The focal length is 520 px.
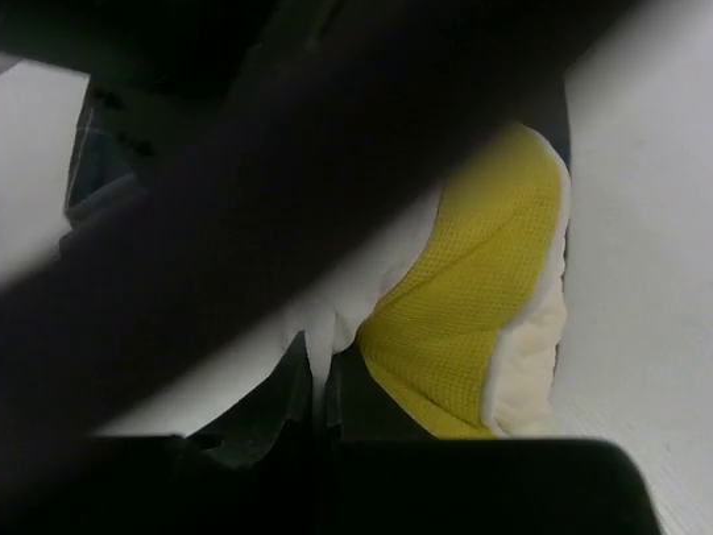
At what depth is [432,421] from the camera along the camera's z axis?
0.14 m

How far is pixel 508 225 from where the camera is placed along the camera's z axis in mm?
141

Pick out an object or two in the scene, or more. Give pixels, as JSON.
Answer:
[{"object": "dark blurred bar", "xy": [252, 178]}]

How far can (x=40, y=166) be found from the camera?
19.28 inches

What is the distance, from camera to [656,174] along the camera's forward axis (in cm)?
34.7

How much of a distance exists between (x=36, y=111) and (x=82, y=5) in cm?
54.3

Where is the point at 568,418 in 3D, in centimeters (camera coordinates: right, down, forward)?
(12.3, 8.8, 30.3)

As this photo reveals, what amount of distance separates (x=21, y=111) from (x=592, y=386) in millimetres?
581

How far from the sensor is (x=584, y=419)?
30.1cm

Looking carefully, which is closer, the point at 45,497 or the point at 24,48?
the point at 45,497

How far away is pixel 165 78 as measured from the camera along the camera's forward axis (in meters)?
0.10

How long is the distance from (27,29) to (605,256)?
332 millimetres

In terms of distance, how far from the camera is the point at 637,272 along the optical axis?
1.068ft

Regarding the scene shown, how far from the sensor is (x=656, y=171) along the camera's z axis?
0.35 metres

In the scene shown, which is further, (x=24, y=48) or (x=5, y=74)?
(x=5, y=74)

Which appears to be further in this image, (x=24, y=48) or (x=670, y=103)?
(x=670, y=103)

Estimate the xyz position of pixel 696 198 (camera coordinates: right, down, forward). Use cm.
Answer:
(21.8, -4.4, 33.5)

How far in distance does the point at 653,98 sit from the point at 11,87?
1.997ft
